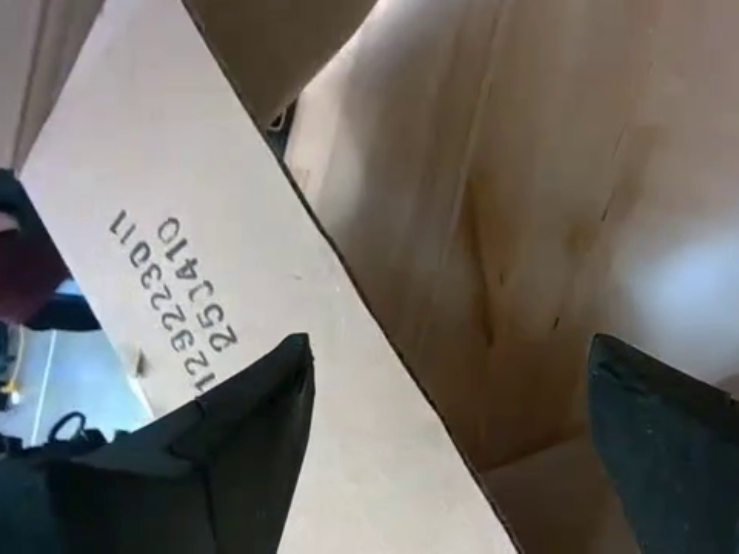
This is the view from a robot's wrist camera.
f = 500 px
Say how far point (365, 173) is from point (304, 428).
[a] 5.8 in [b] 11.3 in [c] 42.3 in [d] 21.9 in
b

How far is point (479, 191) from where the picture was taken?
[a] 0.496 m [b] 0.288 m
b

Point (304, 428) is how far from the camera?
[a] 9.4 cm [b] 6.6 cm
a

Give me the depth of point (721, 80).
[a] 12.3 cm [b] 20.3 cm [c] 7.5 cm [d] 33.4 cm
b

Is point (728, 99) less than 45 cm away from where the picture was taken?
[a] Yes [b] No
a

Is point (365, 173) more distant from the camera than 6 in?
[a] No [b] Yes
b

